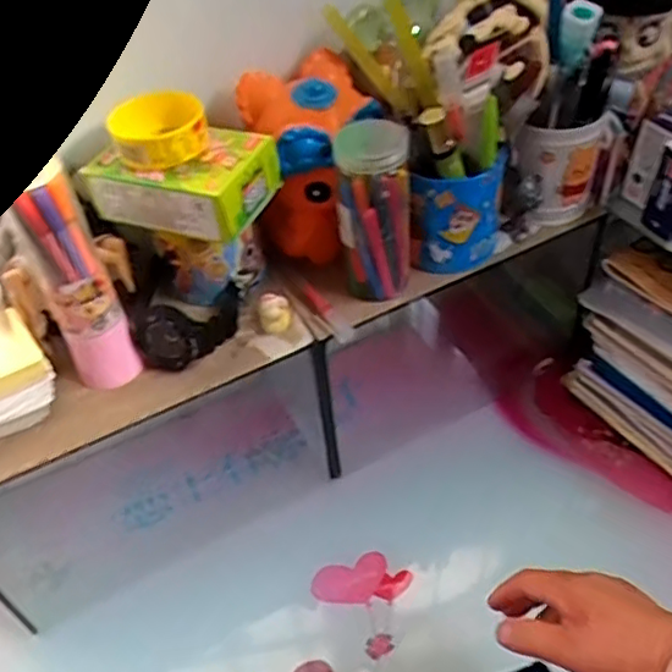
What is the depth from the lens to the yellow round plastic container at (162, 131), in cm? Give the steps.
Opposite edges: (106, 129), (207, 129)
Physical span parallel to the image plane ≈ 7.2 cm
Span in pixels = 207 - 106 = 101 px
Focal length ≈ 690 px
Distance = focal length * physical span / span in pixels = 690 * 7.2 / 101 = 49.2 cm
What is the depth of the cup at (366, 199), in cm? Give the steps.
Opposite edges: (371, 118), (373, 300)
Physical span parallel to the image plane ≈ 14.2 cm
Span in pixels = sqrt((373 - 371)^2 + (300 - 118)^2) = 182 px
Distance = focal length * physical span / span in pixels = 690 * 14.2 / 182 = 53.8 cm
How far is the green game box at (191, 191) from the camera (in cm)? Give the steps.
Opposite edges: (92, 206), (280, 169)
Physical span parallel to the image plane ≈ 14.1 cm
Span in pixels = sqrt((280 - 92)^2 + (206 - 169)^2) = 192 px
Distance = focal length * physical span / span in pixels = 690 * 14.1 / 192 = 50.7 cm
